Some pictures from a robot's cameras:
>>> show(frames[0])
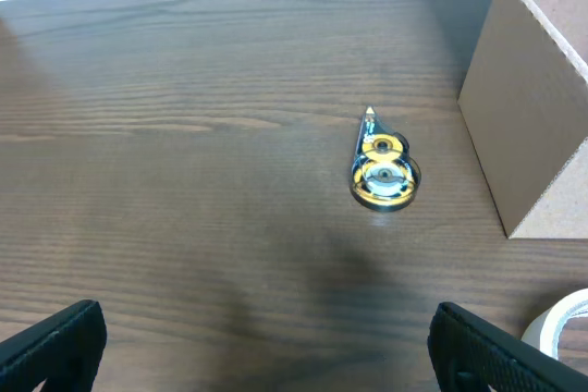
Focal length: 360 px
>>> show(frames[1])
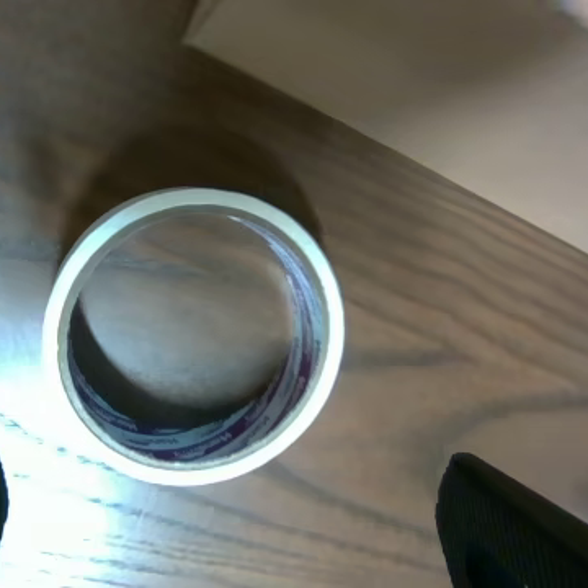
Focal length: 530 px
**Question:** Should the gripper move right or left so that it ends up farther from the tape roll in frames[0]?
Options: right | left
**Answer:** left

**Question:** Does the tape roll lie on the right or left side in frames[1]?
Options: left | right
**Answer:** left

